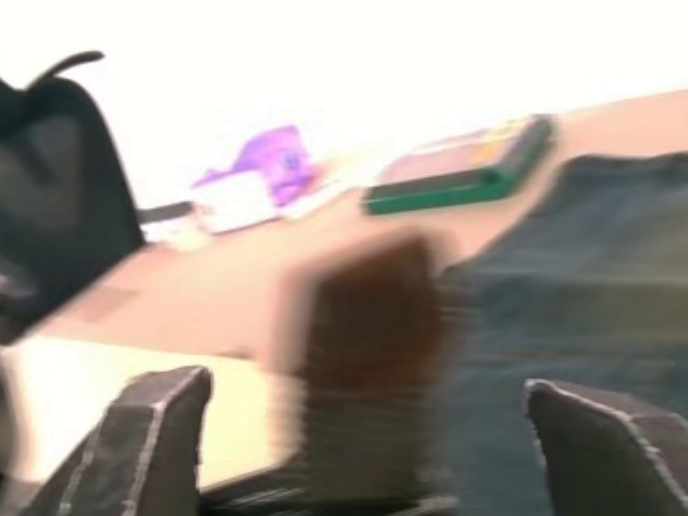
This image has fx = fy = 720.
Estimate depth: the spot at pixel <509, 189>. Report lengths in inches.
22.3 inches.

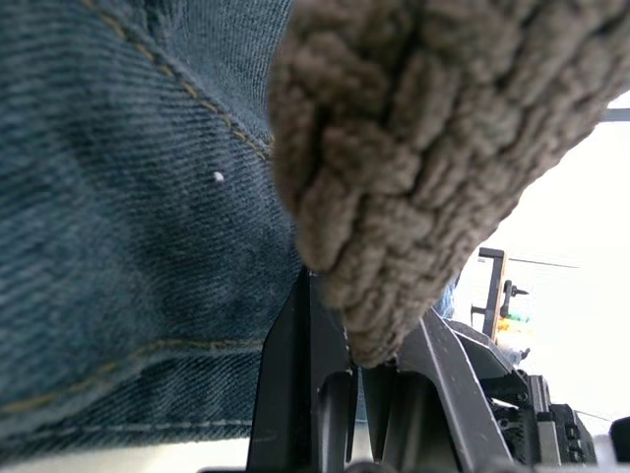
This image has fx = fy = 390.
Estimate depth: the spot at pixel <471, 102>. Report lengths in inches.
1.8 inches.

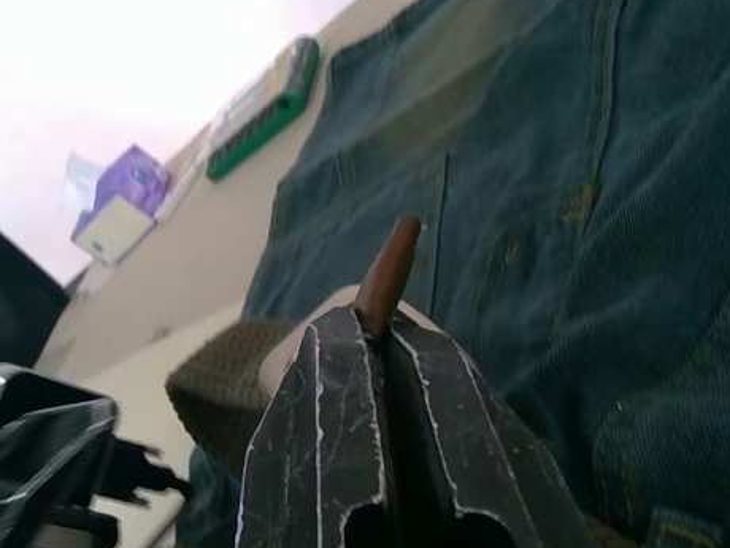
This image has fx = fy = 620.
Estimate depth: the spot at pixel <545, 362>. Report lengths in inches.
7.8 inches.

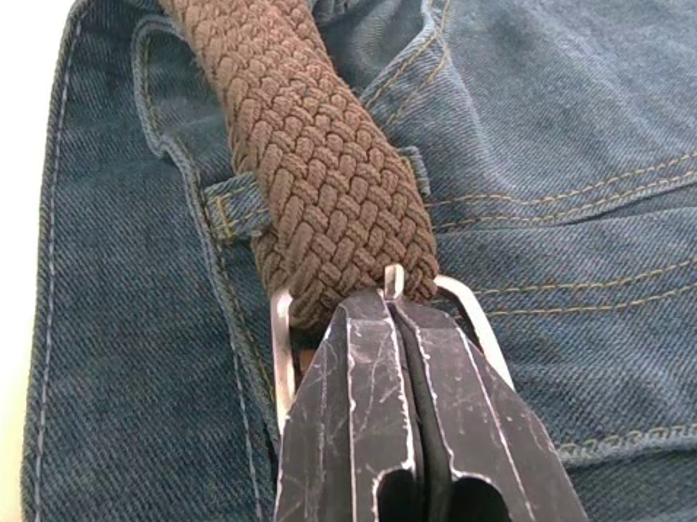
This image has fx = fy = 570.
Estimate depth: the spot at pixel <430, 54>. Report lengths in inches.
6.8 inches.

